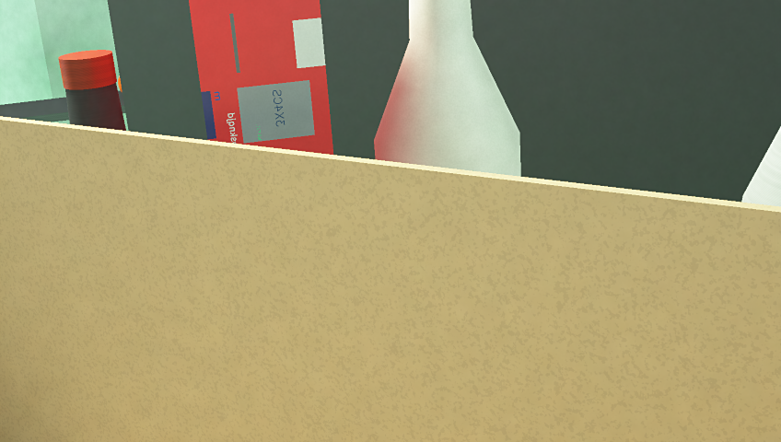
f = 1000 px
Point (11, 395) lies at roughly 0.552 metres from the camera.
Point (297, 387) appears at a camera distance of 0.422 metres.
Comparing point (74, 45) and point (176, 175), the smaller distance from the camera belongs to point (176, 175).
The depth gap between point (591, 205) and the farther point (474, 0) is 0.513 metres.
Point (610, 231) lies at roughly 0.319 metres from the camera.
